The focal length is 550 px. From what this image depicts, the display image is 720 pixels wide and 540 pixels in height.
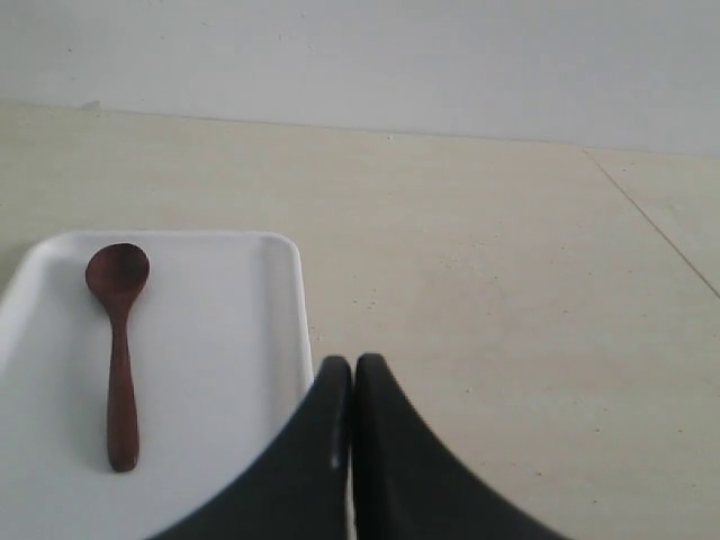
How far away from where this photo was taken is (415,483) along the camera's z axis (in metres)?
0.071

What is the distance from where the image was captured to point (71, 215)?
466 mm

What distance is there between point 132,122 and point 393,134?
302mm

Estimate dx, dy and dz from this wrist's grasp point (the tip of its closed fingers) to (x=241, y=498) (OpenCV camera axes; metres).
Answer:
(-0.013, -0.002, -0.054)

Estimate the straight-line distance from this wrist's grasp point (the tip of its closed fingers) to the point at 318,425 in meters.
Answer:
0.035

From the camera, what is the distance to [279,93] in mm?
647

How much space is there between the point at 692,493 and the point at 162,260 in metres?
0.380

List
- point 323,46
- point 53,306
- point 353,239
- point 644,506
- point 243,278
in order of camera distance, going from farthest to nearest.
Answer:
point 323,46
point 353,239
point 243,278
point 53,306
point 644,506

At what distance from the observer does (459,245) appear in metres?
0.496

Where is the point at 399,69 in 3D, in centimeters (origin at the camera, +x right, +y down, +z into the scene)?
(4.9, -20.5, 64.0)

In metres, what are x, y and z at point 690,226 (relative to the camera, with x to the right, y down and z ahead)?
(0.342, -0.021, 0.576)

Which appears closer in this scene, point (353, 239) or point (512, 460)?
point (512, 460)

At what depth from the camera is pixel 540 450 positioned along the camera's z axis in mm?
328

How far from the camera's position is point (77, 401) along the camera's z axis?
0.318 metres

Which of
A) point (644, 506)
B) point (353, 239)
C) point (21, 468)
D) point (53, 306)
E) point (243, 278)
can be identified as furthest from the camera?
point (353, 239)

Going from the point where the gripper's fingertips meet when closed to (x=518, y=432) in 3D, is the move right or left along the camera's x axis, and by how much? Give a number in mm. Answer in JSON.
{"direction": "right", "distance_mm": 97}

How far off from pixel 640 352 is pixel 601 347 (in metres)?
0.029

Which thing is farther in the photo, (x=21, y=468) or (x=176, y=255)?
(x=176, y=255)

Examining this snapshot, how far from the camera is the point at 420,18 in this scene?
23.91 inches

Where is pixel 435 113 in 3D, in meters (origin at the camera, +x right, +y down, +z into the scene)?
(0.096, -0.164, 0.677)

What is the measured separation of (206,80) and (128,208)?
0.707ft

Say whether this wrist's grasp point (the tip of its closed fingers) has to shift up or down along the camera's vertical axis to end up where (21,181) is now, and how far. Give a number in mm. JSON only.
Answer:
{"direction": "up", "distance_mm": 91}

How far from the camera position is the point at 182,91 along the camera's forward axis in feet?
2.092

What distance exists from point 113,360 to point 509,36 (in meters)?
0.526

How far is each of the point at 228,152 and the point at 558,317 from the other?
0.371m

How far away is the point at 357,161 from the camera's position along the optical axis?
611 mm
